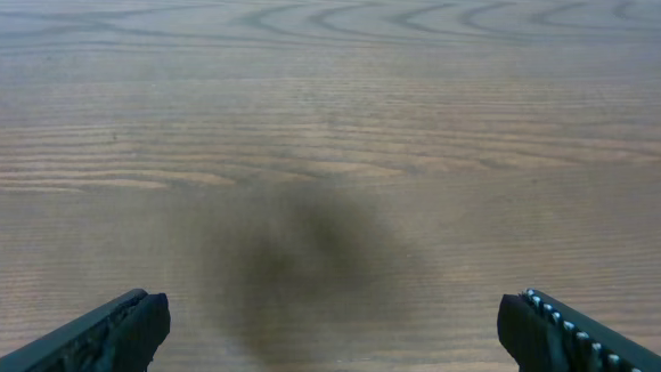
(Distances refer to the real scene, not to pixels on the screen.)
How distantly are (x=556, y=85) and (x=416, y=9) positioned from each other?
20.7 centimetres

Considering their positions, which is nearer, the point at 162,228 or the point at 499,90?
the point at 162,228

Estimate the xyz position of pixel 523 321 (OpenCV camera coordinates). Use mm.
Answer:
(44, 31, 83)

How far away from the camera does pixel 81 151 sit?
1.169ft

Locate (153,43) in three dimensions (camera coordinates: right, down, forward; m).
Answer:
(-0.213, -0.171, 0.444)

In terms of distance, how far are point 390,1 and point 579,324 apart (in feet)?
1.718

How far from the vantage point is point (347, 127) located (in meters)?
0.385

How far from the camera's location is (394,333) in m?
0.280

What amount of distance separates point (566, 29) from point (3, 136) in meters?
0.678

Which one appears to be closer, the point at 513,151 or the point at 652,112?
the point at 513,151

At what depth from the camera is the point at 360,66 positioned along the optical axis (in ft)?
1.432

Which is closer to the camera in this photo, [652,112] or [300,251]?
[300,251]

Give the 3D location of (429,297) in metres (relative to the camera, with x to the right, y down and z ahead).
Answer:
(0.079, 0.088, 0.295)

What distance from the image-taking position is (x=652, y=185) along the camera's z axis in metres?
0.361

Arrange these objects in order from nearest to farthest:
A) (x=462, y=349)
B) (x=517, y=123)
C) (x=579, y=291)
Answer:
(x=462, y=349), (x=579, y=291), (x=517, y=123)

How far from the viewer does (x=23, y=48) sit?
43.1 centimetres

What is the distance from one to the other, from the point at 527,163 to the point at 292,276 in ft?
0.846

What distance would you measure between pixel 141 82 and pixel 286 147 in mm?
186

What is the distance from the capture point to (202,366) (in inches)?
10.36

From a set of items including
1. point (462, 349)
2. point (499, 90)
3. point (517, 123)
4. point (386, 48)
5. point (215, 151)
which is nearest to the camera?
point (462, 349)

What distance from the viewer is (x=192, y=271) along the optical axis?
0.299 m

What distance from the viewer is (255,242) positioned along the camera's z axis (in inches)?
12.36

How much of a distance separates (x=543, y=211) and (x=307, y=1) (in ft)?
1.291
